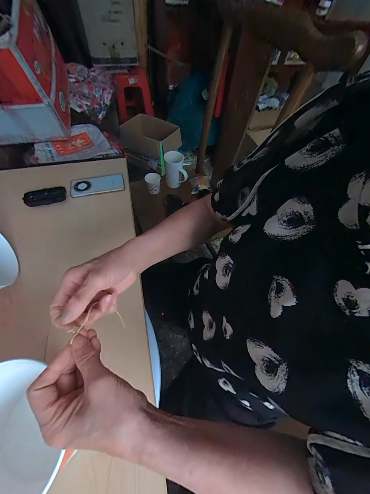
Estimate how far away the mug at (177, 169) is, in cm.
89.1
